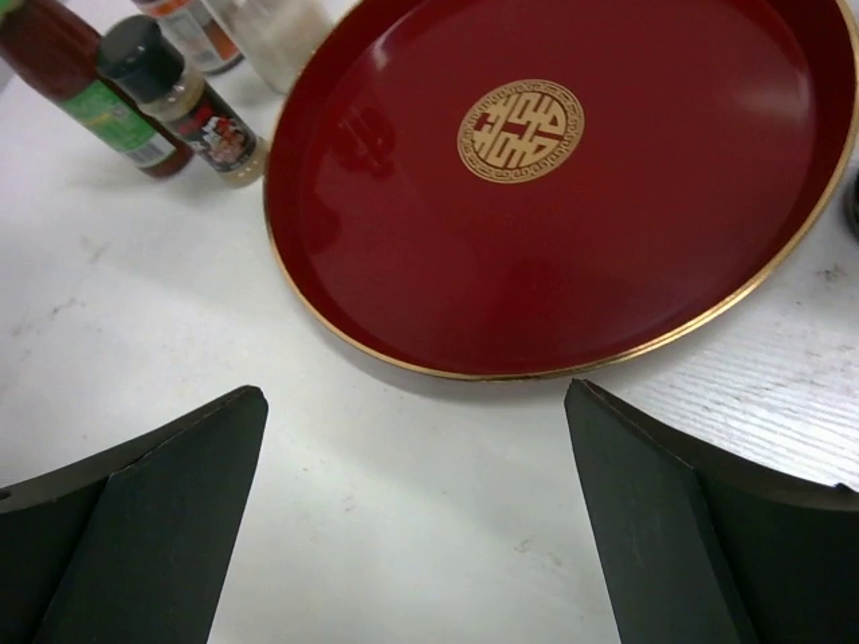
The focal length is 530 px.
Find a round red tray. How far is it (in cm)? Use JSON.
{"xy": [520, 188], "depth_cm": 28.3}
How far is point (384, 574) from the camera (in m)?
0.238
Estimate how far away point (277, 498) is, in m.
0.270
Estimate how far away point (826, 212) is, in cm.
22.9
